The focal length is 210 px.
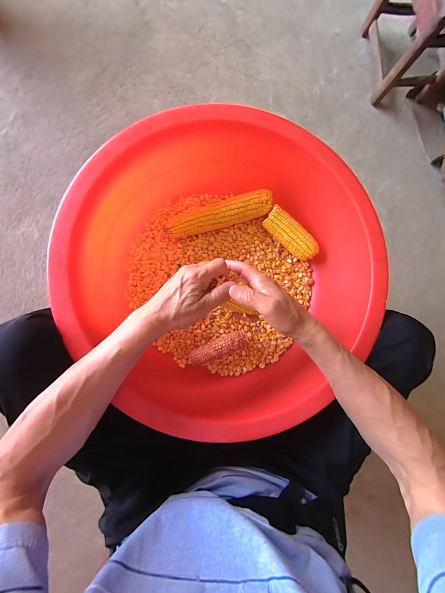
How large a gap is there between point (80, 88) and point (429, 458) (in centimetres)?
131.8

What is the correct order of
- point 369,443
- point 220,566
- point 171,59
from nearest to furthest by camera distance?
1. point 220,566
2. point 369,443
3. point 171,59

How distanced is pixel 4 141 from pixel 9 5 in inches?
19.94

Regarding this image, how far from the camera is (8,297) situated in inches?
27.43

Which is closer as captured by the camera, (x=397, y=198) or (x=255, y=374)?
(x=255, y=374)

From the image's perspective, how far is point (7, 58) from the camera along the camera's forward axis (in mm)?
751

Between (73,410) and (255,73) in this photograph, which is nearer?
(73,410)

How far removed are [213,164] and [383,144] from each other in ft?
3.182

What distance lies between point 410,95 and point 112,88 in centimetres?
120.9

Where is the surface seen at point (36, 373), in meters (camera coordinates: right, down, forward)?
(-0.237, 0.098, 0.271)

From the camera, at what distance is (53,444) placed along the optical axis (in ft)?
0.761

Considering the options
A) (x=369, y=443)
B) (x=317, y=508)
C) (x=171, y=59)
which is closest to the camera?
(x=369, y=443)

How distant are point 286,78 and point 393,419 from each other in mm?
1200

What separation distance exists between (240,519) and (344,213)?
47.3 centimetres

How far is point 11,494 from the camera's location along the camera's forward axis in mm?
205

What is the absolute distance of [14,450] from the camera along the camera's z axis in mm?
216

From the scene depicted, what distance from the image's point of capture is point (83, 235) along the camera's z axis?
333mm

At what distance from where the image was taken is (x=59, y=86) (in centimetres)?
76.6

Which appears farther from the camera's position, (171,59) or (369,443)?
(171,59)

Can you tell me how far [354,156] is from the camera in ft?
2.907

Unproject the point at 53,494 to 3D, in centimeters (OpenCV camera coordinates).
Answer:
(-52.2, 61.3, 65.8)

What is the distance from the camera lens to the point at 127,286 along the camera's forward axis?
17.31 inches

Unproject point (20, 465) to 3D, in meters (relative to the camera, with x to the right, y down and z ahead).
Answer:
(-0.203, 0.169, 0.213)
